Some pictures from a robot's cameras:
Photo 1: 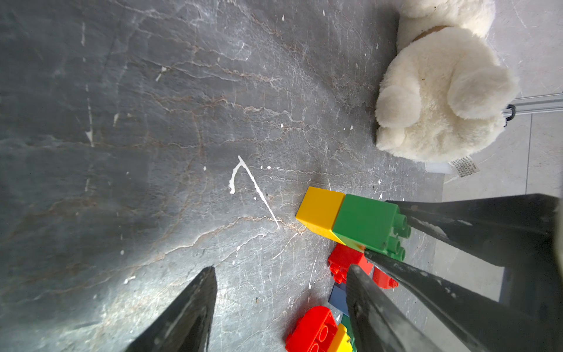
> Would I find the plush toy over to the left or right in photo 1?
Right
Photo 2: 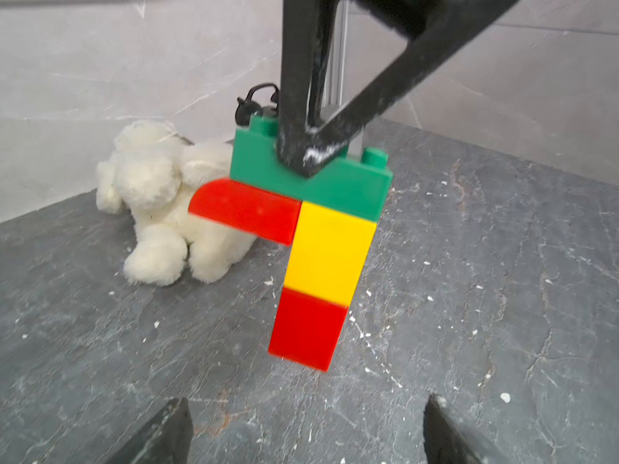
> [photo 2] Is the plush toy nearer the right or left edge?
Left
